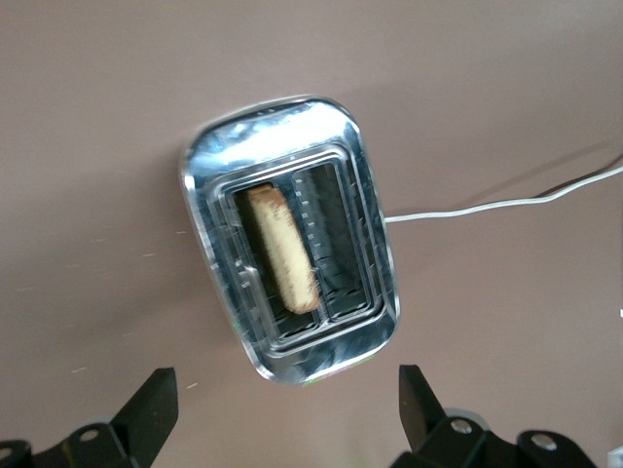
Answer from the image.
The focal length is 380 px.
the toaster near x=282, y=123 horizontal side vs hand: left
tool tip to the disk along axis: no disk visible
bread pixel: x=282, y=250
